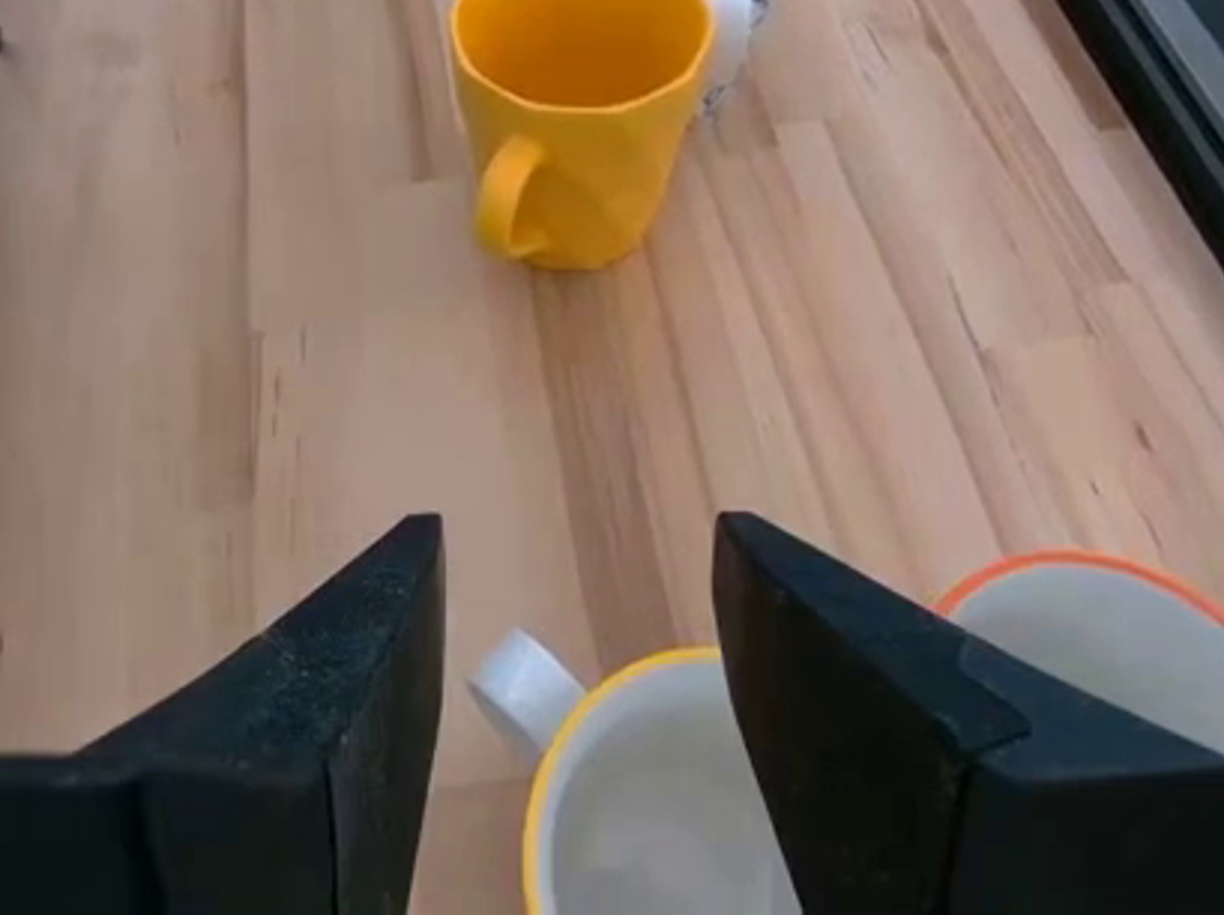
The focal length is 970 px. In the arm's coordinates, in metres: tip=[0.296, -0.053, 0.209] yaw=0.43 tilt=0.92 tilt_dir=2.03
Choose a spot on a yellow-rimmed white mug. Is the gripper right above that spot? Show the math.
Yellow-rimmed white mug: pixel (671, 796)
Where the gripper would land: (576, 750)
Error right in the image ≈ 0.025 m
Error up in the image ≈ -0.003 m
Image right, in the arm's axes = (cos(yaw), sin(yaw)) = (cos(0.43), sin(0.43)) = (0.909, 0.417)
Image up, in the arm's axes = (-sin(yaw), cos(yaw)) = (-0.417, 0.909)
Move = error right * image right + error up * image up = 0.025 * (0.909, 0.417) + (-0.003) * (-0.417, 0.909) = (0.024, 0.008) m
Target = tip + move = (0.296, -0.053) + (0.024, 0.008) = (0.320, -0.045) m
Length of the move = sqrt(0.024^2 + 0.008^2) = 0.025 m
Lined up (within 0.02 m)? 0.025 >= 0.02, so no
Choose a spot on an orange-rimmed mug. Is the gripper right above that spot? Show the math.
Orange-rimmed mug: pixel (1090, 662)
Where the gripper would land: (576, 750)
Error right in the image ≈ 0.125 m
Error up in the image ≈ 0.023 m
Image right, in the arm's axes = (cos(yaw), sin(yaw)) = (cos(0.43), sin(0.43)) = (0.909, 0.417)
Image up, in the arm's axes = (-sin(yaw), cos(yaw)) = (-0.417, 0.909)
Move = error right * image right + error up * image up = 0.125 * (0.909, 0.417) + 0.023 * (-0.417, 0.909) = (0.104, 0.073) m
Target = tip + move = (0.296, -0.053) + (0.104, 0.073) = (0.400, 0.020) m
Length of the move = sqrt(0.104^2 + 0.073^2) = 0.127 m
Lined up (within 0.02 m)? 0.127 >= 0.02, so no
